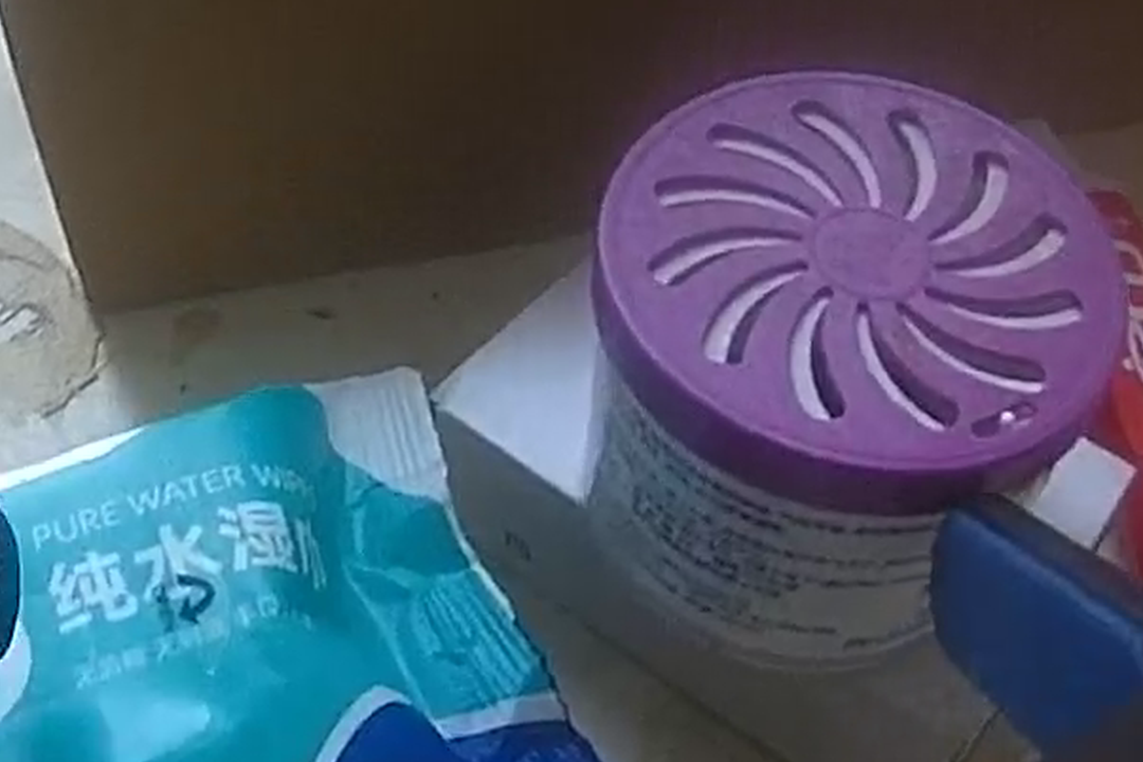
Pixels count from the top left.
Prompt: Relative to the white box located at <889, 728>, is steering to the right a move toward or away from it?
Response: toward

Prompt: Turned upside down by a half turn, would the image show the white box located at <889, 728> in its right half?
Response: no

